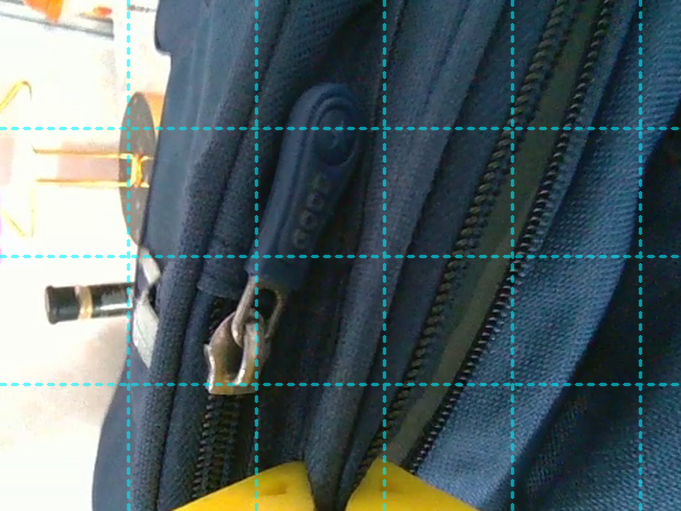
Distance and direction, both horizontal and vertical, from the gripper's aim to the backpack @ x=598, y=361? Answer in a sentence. Lining up the fingers on the backpack @ x=598, y=361 means moving them 5.3 cm right and 1.4 cm up.
